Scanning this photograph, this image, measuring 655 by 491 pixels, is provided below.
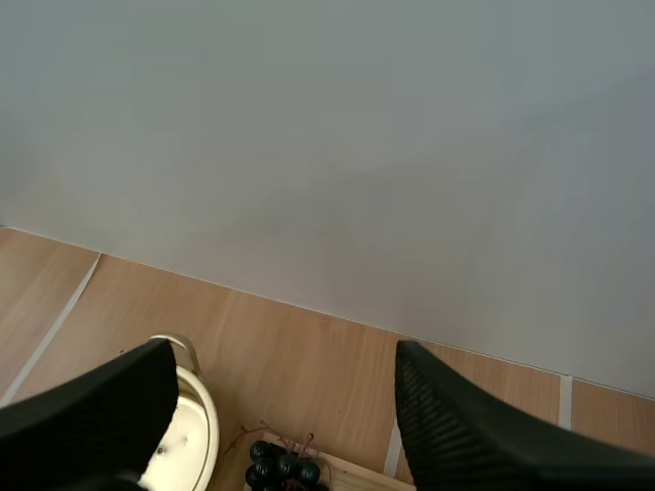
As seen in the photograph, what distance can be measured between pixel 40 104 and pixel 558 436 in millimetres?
364

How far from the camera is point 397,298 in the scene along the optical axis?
390mm

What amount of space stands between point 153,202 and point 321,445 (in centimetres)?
29.9

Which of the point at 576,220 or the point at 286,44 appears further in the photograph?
the point at 576,220

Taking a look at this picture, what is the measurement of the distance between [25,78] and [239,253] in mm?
221

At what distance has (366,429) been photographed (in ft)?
1.37

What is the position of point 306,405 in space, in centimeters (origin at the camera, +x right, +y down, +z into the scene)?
(-2.6, 17.2, 43.6)

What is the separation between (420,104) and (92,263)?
0.54m

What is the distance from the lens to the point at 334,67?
192 millimetres

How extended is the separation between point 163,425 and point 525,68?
0.19m

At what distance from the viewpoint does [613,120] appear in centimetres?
17.4

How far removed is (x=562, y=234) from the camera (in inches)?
9.53

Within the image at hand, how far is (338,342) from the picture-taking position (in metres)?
0.47

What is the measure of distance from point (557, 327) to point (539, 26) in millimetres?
273

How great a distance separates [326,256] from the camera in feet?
1.18

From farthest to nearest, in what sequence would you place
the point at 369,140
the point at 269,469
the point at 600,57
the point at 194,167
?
the point at 269,469
the point at 194,167
the point at 369,140
the point at 600,57

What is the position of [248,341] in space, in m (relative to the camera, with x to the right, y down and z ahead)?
(-0.099, 0.111, 0.481)

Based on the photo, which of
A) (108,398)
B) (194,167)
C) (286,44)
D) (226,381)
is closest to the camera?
(108,398)

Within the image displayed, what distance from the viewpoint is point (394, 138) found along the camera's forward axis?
219 mm

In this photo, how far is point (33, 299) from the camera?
1.762ft

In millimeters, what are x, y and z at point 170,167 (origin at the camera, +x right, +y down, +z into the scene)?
(-125, -65, 310)

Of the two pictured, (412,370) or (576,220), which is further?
(576,220)

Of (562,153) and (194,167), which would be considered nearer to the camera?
(562,153)
